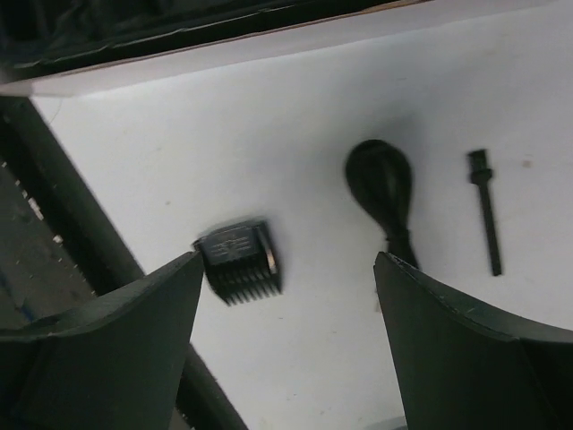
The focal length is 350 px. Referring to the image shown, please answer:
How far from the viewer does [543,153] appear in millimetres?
194

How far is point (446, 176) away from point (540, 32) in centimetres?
8.4

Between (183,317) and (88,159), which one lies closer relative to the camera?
(183,317)

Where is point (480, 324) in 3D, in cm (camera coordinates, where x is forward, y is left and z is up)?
(7.2, -3.9, -2.2)

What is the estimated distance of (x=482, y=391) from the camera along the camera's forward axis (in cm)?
6.7

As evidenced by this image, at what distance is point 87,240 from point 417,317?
0.24 meters

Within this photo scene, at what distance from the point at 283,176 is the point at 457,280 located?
12.8cm

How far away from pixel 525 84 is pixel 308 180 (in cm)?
12.8

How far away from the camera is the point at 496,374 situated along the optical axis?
0.203ft

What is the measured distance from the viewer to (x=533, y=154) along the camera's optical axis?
19.5 centimetres

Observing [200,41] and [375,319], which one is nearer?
[200,41]

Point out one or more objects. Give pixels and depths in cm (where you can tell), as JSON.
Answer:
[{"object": "coiled black cable", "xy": [383, 184]}, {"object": "tiny black brush", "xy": [484, 210], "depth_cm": 20.6}]

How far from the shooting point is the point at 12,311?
0.26 meters

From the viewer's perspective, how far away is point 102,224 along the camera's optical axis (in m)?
0.24

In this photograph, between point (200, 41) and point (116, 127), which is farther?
point (116, 127)

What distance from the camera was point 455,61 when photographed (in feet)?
0.61

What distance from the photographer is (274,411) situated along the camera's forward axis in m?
0.27

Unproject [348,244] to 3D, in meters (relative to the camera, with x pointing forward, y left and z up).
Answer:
(0.221, -0.037, -0.017)
